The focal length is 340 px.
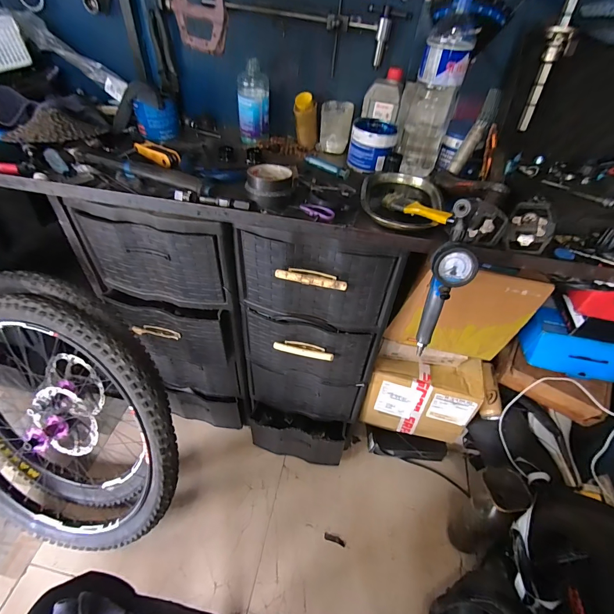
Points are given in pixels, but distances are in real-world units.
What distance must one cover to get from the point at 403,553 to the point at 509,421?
48.1cm

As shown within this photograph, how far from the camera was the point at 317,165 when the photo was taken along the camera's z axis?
75.2 cm

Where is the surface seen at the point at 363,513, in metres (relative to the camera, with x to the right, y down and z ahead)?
(0.171, 0.622, 1.039)

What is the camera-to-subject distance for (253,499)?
1.046 m

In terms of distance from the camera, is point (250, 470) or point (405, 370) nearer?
point (405, 370)

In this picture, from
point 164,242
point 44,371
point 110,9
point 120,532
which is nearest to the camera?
point 164,242

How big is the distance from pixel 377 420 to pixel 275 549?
45.8cm

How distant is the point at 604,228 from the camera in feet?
1.922

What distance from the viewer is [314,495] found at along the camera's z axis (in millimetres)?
1074

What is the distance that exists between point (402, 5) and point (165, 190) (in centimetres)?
58.5

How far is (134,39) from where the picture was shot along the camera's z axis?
79.0 centimetres

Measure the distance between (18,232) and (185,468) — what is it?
821mm

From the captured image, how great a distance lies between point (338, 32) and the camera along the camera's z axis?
27.48 inches

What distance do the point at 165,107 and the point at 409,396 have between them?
908 mm

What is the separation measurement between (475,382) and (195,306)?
705mm

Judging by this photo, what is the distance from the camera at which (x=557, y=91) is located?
68.6 centimetres

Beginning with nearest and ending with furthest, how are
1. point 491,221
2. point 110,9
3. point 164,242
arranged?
point 491,221 < point 164,242 < point 110,9

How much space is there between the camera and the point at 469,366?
2.925ft

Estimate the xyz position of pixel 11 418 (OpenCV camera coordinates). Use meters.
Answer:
(-0.902, 0.342, 1.053)

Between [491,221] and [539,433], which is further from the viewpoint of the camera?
[539,433]

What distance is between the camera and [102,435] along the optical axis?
1133 millimetres

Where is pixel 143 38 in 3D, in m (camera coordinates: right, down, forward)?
(-0.376, -0.618, 0.792)
